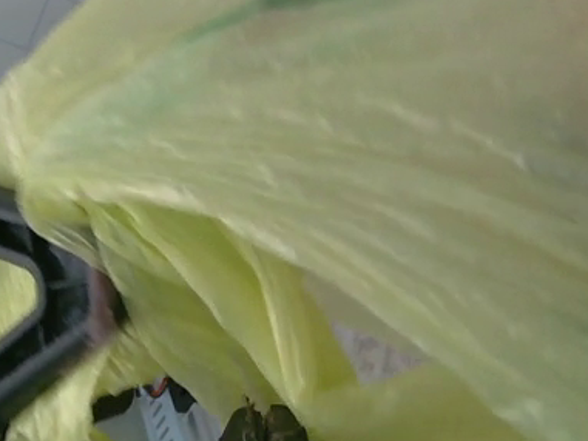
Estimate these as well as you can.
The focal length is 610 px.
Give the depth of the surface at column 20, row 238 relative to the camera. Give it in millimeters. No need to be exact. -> 93
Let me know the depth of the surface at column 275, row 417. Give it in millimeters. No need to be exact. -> 85
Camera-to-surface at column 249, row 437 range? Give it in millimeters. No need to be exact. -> 79
